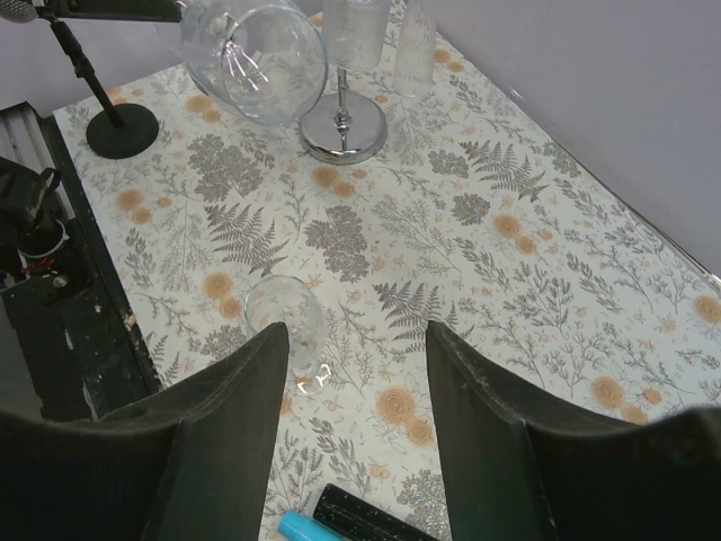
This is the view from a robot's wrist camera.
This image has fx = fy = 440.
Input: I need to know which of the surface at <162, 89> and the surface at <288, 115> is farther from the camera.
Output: The surface at <162, 89>.
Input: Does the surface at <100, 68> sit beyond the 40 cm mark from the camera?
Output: Yes.
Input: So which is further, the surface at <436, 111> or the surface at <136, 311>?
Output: The surface at <436, 111>.
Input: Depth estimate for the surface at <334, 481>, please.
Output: Approximately 50 cm.
